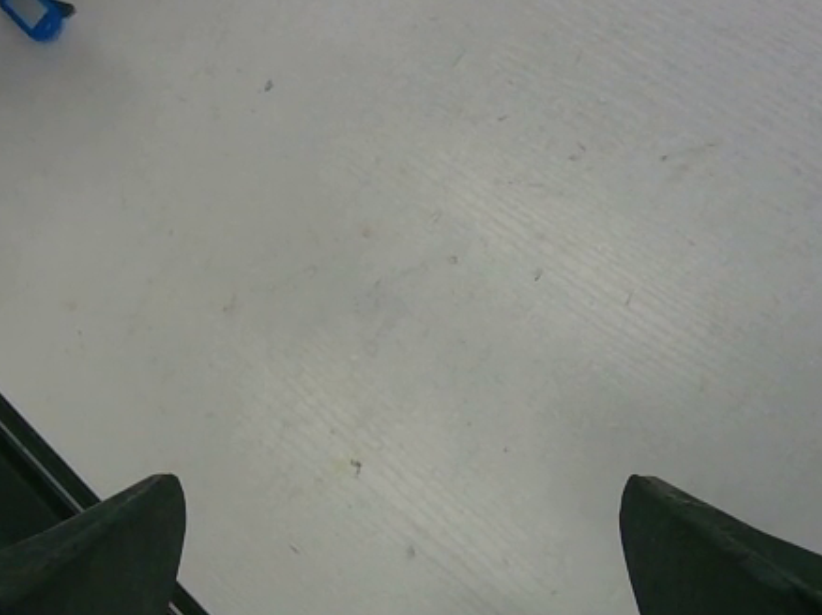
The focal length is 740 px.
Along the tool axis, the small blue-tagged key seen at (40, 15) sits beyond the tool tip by 0.344 metres.
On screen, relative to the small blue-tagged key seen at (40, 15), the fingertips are lower.
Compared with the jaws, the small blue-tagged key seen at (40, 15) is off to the left.
